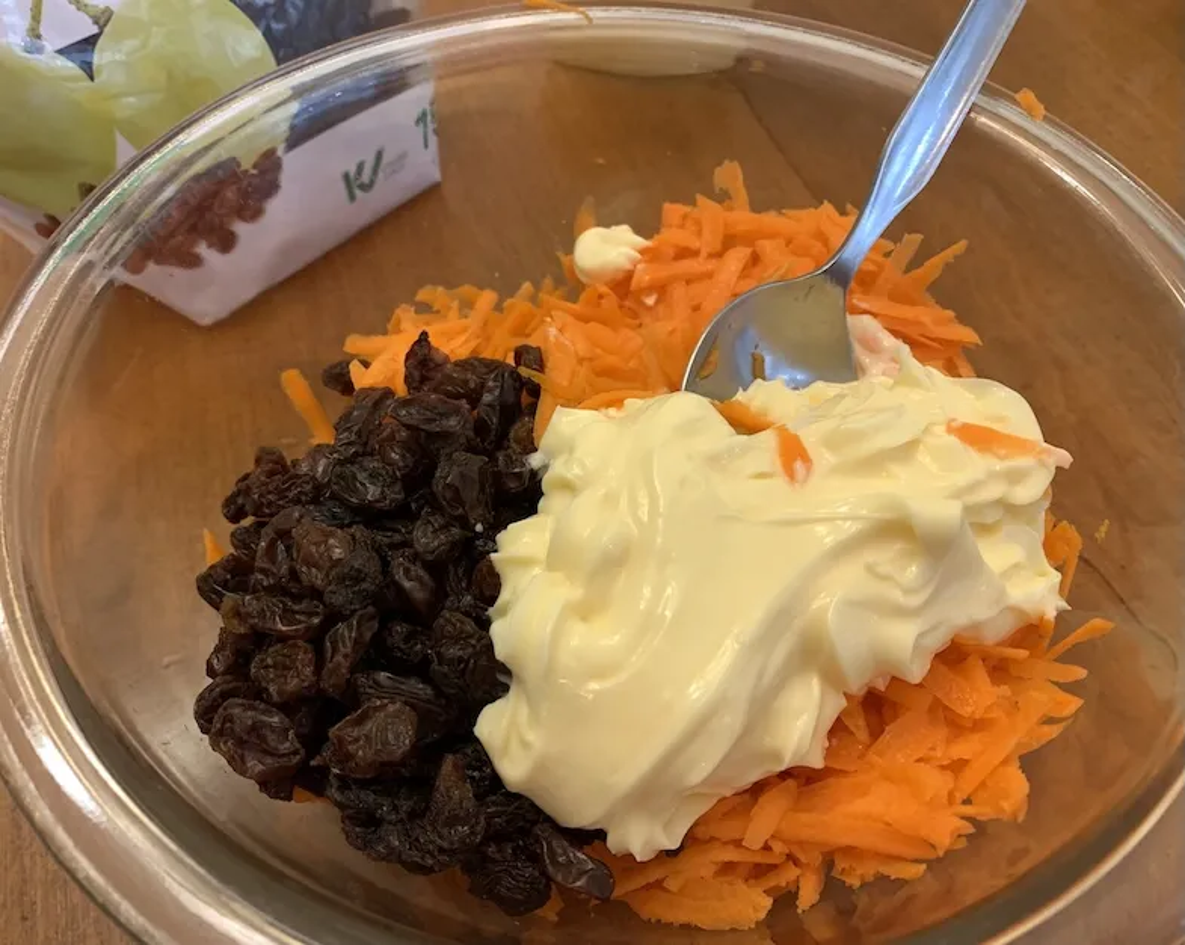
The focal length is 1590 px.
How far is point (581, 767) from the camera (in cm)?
25.5
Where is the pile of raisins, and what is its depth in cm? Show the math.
Location: (390, 628)
Edges: (367, 388), (408, 868)
Apparent span = sqrt((408 - 367)**2 + (868 - 388)**2) = 482 px
Actual span ~ 8.2 cm
Depth = focal length * actual span / apparent span = 1590 * 8.2 / 482 = 27.0 cm
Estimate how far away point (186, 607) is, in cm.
31.5
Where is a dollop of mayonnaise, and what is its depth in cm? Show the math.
Location: (749, 586)
Edges: (477, 735), (1039, 427)
Apparent span = sqrt((1039 - 477)**2 + (735 - 427)**2) = 641 px
Actual span ~ 10.5 cm
Depth = focal length * actual span / apparent span = 1590 * 10.5 / 641 = 26.0 cm
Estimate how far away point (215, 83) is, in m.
0.345
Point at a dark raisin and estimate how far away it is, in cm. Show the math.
Location: (409, 696)
Edges: (355, 675), (456, 720)
Apparent span = sqrt((456 - 355)**2 + (720 - 675)**2) = 111 px
Actual span ~ 1.9 cm
Depth = focal length * actual span / apparent span = 1590 * 1.9 / 111 = 27.2 cm
